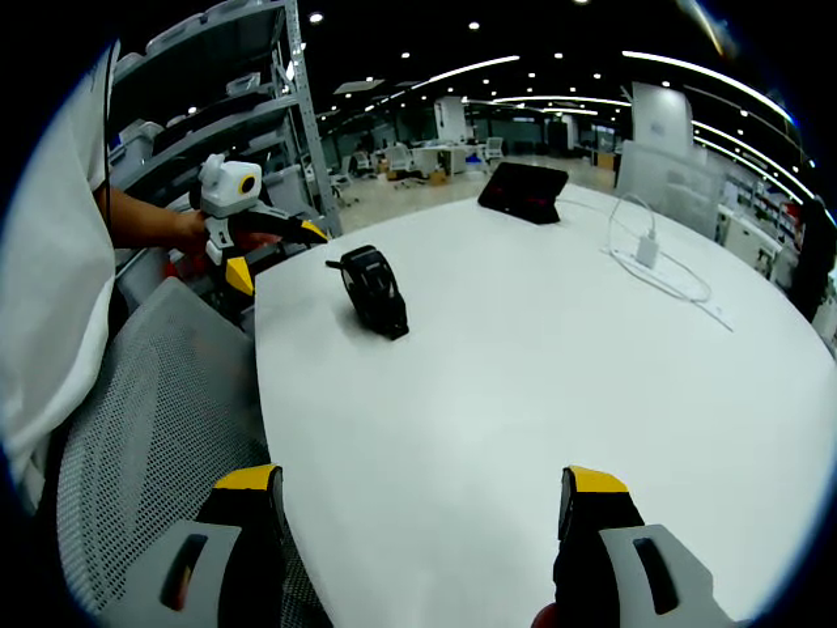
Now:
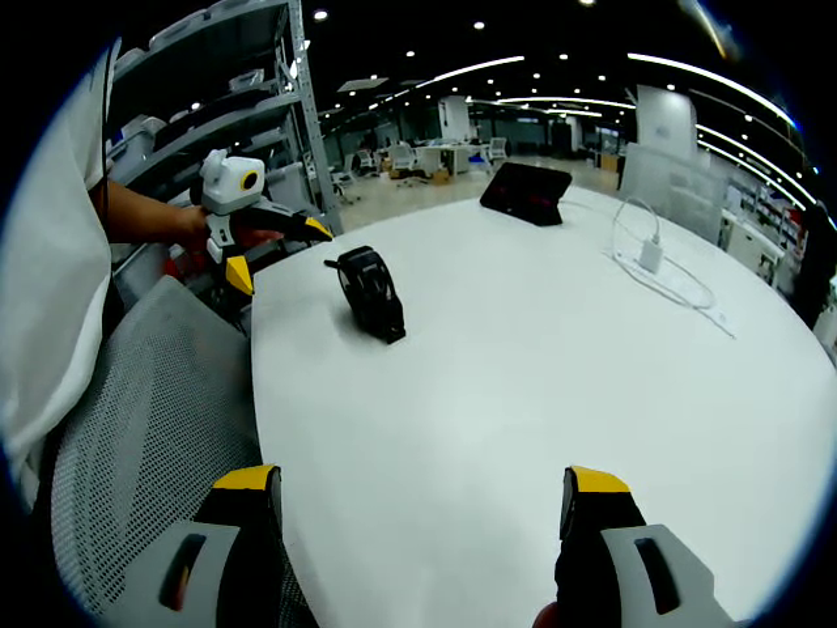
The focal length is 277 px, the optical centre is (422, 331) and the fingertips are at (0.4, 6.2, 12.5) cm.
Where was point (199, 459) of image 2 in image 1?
[204, 458]
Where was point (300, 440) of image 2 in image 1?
[300, 440]
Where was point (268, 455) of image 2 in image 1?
[274, 454]
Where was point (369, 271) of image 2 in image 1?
[372, 269]
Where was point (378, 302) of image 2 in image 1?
[382, 300]
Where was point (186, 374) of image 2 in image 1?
[190, 376]
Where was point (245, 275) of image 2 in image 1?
[246, 276]
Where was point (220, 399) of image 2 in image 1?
[224, 401]
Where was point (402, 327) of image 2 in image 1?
[405, 324]
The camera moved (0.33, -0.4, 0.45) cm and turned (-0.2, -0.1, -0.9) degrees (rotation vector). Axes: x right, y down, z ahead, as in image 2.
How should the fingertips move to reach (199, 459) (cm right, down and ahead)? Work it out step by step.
Same point in image 1: (204, 458)
Lens distortion: too large to triangulate
Depth ≈ 15.8 cm
Right of the camera ≈ -18.8 cm
Down from the camera ≈ 10.8 cm
Offset = (right, down, depth) - fingertips = (-18.8, 10.8, 15.8) - (0.4, 6.2, 12.5) = (-19.2, 4.6, 3.3) cm
Would closing now pinch that exact spot? no
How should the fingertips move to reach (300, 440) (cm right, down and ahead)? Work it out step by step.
Same point in image 1: (300, 440)
Lens distortion: too large to triangulate
Depth ≈ 21.2 cm
Right of the camera ≈ -10.7 cm
Down from the camera ≈ 9.5 cm
Offset = (right, down, depth) - fingertips = (-10.7, 9.5, 21.2) - (0.4, 6.2, 12.5) = (-11.1, 3.3, 8.7) cm
Would closing now pinch that exact spot? no
